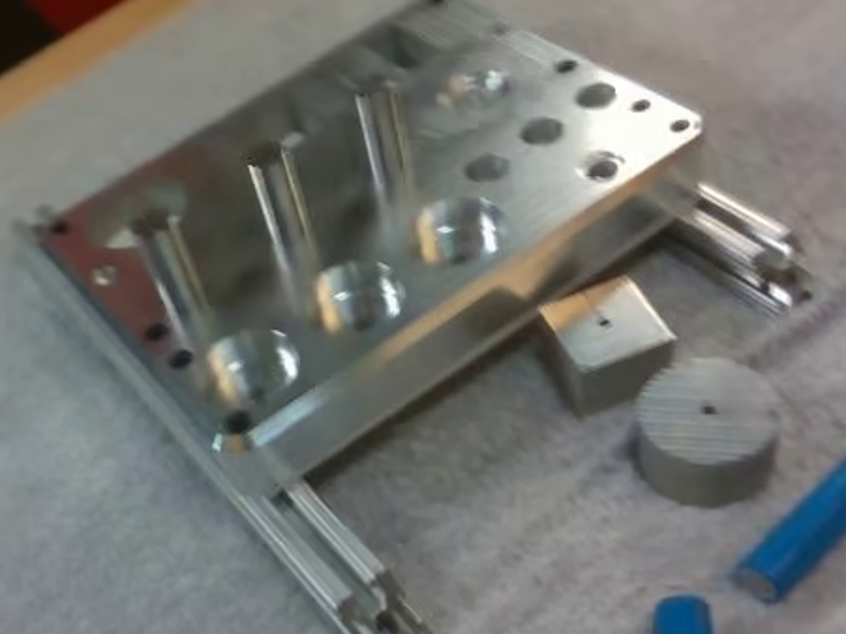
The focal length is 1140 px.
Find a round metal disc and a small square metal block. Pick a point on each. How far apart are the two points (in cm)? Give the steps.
Round metal disc: at (708, 411), depth ~ 42.4 cm
Small square metal block: at (608, 338), depth ~ 45.4 cm
Difference across the image ~ 4.1 cm
Depth difference = 45.4 - 42.4 = 3.0 cm
Total distance = sqrt(difference across the image**2 + depth difference**2) = sqrt(4.1**2 + 3.0**2) = 5.1 cm
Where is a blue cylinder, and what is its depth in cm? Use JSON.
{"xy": [845, 496], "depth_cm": 40.4}
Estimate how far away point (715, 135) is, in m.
0.557
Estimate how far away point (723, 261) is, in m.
0.486
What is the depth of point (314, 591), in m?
0.422
